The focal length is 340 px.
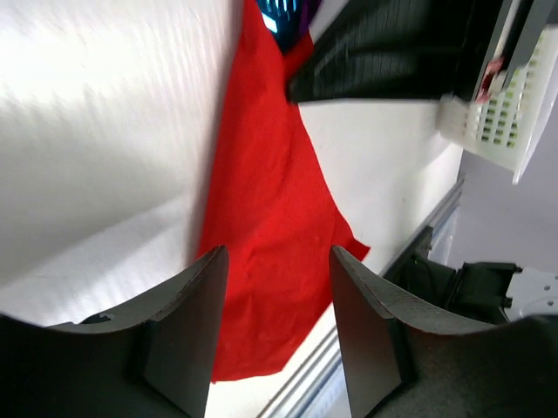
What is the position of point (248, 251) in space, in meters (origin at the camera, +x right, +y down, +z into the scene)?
(-0.011, 0.023, 0.203)

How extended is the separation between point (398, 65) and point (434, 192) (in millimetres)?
440

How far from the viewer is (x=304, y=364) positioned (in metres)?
0.334

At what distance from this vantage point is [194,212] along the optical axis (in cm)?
17.6

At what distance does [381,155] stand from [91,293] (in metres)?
0.281

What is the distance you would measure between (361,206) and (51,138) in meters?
0.271

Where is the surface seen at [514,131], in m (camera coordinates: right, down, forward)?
(0.275, -0.088, 0.373)

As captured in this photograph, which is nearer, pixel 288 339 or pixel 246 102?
pixel 246 102

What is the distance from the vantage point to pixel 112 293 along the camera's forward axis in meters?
0.152

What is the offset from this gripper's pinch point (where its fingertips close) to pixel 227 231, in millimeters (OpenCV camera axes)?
(-20, -7, 36)

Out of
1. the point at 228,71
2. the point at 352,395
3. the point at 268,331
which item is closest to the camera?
the point at 352,395

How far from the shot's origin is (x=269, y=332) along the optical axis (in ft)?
0.816

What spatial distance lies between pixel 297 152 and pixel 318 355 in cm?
23.1

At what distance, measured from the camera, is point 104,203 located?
5.48 inches

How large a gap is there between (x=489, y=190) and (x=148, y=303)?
738mm

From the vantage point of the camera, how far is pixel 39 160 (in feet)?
0.389

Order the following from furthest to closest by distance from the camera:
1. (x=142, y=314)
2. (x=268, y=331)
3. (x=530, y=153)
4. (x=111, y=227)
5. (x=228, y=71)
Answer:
1. (x=530, y=153)
2. (x=268, y=331)
3. (x=228, y=71)
4. (x=111, y=227)
5. (x=142, y=314)

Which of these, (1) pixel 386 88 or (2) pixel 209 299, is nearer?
(2) pixel 209 299

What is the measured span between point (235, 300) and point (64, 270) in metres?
0.100

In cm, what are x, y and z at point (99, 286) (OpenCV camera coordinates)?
(-7.0, 3.2, 14.7)

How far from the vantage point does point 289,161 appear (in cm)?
20.4

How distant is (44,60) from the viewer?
4.41 inches

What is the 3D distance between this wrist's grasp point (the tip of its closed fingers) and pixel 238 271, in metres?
0.058

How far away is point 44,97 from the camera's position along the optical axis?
115mm

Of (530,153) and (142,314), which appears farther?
(530,153)

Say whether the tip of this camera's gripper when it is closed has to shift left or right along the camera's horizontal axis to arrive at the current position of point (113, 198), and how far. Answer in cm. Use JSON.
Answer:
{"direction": "left", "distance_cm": 6.0}

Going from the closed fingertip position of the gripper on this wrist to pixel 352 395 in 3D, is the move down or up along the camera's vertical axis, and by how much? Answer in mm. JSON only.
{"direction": "down", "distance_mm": 39}
